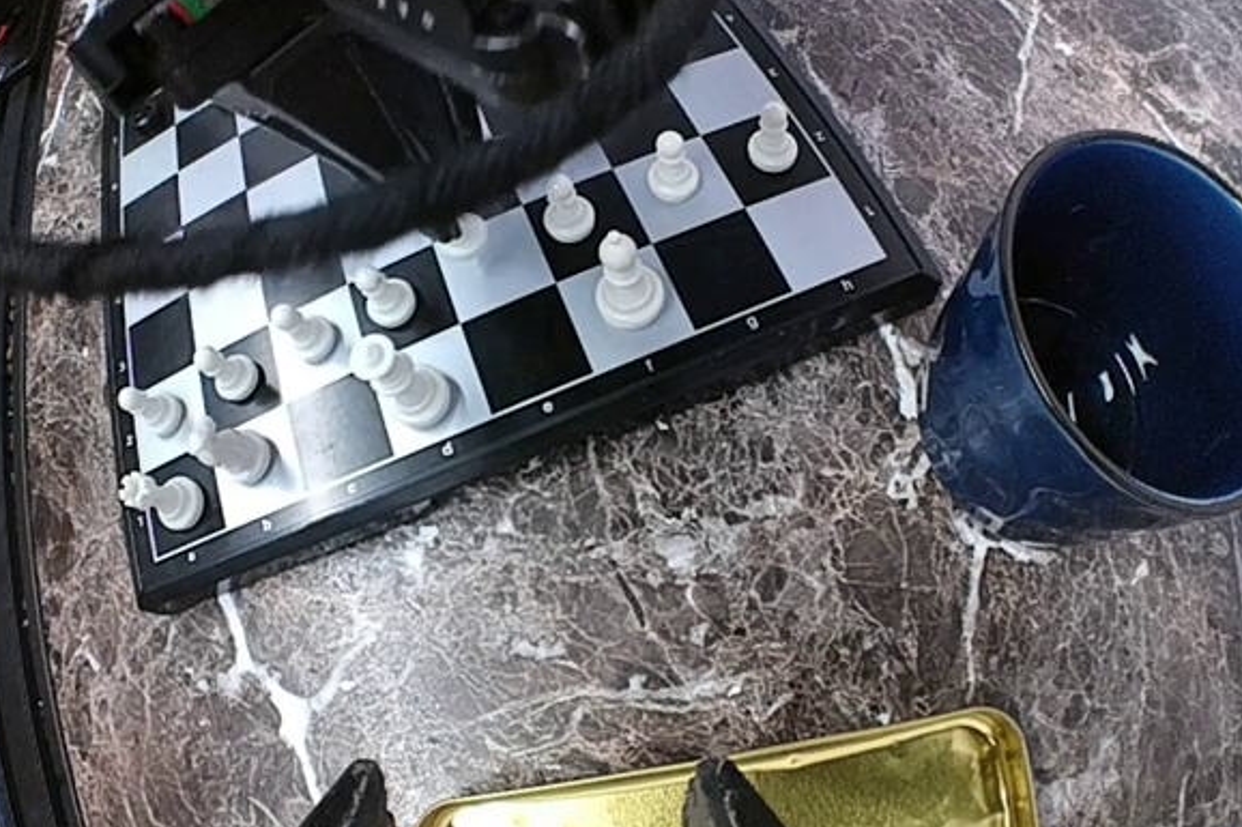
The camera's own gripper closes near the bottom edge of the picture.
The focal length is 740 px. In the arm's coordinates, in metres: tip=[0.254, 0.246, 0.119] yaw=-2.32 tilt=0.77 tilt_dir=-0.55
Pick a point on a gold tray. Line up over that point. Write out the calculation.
Gold tray: at (916, 817)
Where the gripper would land: (615, 721)
Offset right in the image ≈ 0.086 m
Offset up in the image ≈ -0.034 m
Image right, in the arm's axes = (cos(yaw), sin(yaw)) = (cos(-2.32), sin(-2.32)) = (-0.681, -0.732)
Image up, in the arm's axes = (-sin(yaw), cos(yaw)) = (0.732, -0.681)
Move = offset right × image right + offset up × image up = 0.086 × (-0.681, -0.732) + (-0.034) × (0.732, -0.681) = (-0.083, -0.040) m
Goal = tip + move = (0.254, 0.246) + (-0.083, -0.040) = (0.171, 0.206) m
Length of the move = √((-0.083)² + (-0.040)²) = 0.092 m
Already lined up (within 0.02 m)? 0.092 ≥ 0.02, so no
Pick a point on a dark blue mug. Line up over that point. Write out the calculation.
Dark blue mug: at (1084, 389)
Where the gripper would land: (615, 721)
Offset right in the image ≈ 0.152 m
Offset up in the image ≈ 0.086 m
Image right, in the arm's axes = (cos(yaw), sin(yaw)) = (cos(-2.32), sin(-2.32)) = (-0.681, -0.732)
Image up, in the arm's axes = (-sin(yaw), cos(yaw)) = (0.732, -0.681)
Move = offset right × image right + offset up × image up = 0.152 × (-0.681, -0.732) + 0.086 × (0.732, -0.681) = (-0.041, -0.170) m
Goal = tip + move = (0.254, 0.246) + (-0.041, -0.170) = (0.213, 0.076) m
Length of the move = √((-0.041)² + (-0.170)²) = 0.175 m
Already lined up (within 0.02 m)? 0.175 ≥ 0.02, so no
